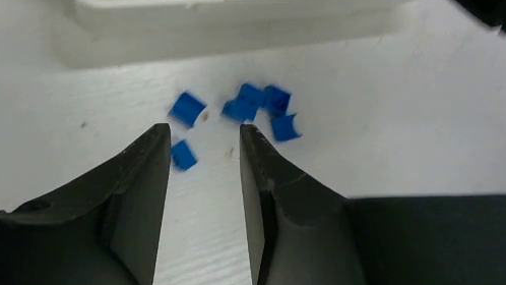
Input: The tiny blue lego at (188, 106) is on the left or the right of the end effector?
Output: Left.
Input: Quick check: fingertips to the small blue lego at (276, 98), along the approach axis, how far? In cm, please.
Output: Around 7.5 cm.
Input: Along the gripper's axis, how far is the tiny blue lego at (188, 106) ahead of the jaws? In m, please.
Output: Around 0.058 m.
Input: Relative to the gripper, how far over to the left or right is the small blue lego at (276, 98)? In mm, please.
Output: 39 mm to the right.
